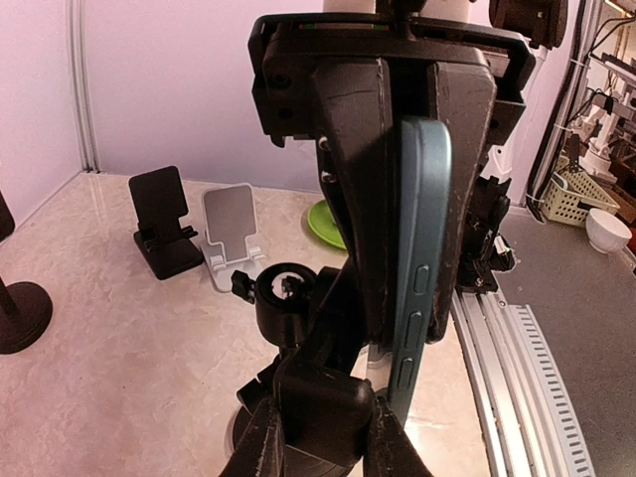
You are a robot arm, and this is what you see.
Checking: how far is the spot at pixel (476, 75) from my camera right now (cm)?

Looks like 8.7 centimeters.

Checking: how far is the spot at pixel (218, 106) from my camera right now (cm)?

Looks like 63.3 centimeters.

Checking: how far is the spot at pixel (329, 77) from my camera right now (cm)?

Looks like 9.0 centimeters.

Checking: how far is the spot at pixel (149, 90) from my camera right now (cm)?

Looks like 61.1 centimeters.

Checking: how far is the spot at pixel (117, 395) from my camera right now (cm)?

Looks like 28.3 centimeters.

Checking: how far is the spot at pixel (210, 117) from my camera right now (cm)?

Looks like 64.6 centimeters.

